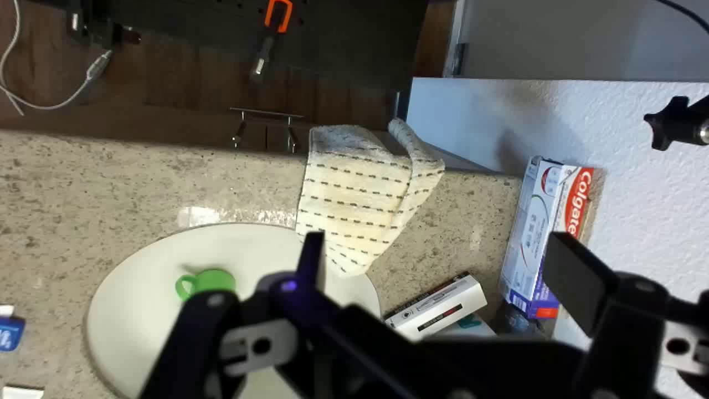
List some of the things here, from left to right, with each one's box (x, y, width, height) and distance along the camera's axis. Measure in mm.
1. blue packet: [0, 318, 25, 34], 516 mm
2. white oval sink: [86, 223, 295, 176], 561 mm
3. white striped cloth: [296, 119, 149, 157], 564 mm
4. white small box: [384, 272, 103, 69], 637 mm
5. Colgate toothpaste box: [500, 156, 94, 163], 559 mm

